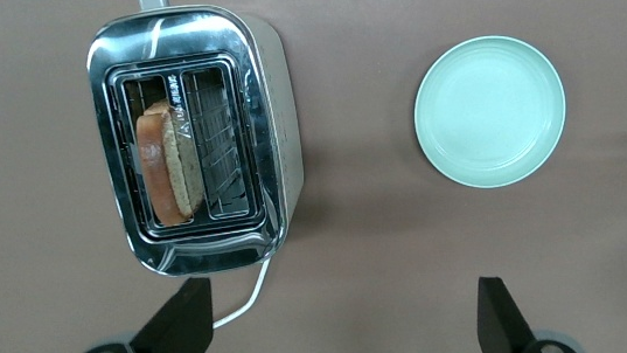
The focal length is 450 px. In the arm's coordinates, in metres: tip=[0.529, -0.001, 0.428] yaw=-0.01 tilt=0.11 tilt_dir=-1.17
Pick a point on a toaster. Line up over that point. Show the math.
Toaster: at (214, 61)
Where the gripper would land: (352, 102)
Error right in the picture ≈ -0.118 m
Error up in the picture ≈ 0.069 m
Picture right, in the arm's axes = (cos(yaw), sin(yaw)) = (cos(-0.01), sin(-0.01)) = (1.000, -0.010)
Picture up, in the arm's axes = (-sin(yaw), cos(yaw)) = (0.010, 1.000)
Move = error right * picture right + error up * picture up = -0.118 * (1.000, -0.010) + 0.069 * (0.010, 1.000) = (-0.117, 0.070) m
New position = tip + move = (0.529, -0.001) + (-0.117, 0.070) = (0.412, 0.069) m
Length of the move = sqrt((-0.117)^2 + 0.070^2) = 0.136 m
Lined up before moving (within 0.02 m)? 0.136 >= 0.02, so no
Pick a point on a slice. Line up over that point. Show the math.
Slice: at (167, 152)
Where the gripper would land: (352, 102)
Error right in the picture ≈ -0.152 m
Error up in the picture ≈ -0.003 m
Picture right, in the arm's axes = (cos(yaw), sin(yaw)) = (cos(-0.01), sin(-0.01)) = (1.000, -0.010)
Picture up, in the arm's axes = (-sin(yaw), cos(yaw)) = (0.010, 1.000)
Move = error right * picture right + error up * picture up = -0.152 * (1.000, -0.010) + (-0.003) * (0.010, 1.000) = (-0.152, -0.001) m
New position = tip + move = (0.529, -0.001) + (-0.152, -0.001) = (0.377, -0.002) m
Length of the move = sqrt((-0.152)^2 + (-0.001)^2) = 0.152 m
Lined up before moving (within 0.02 m)? 0.152 >= 0.02, so no
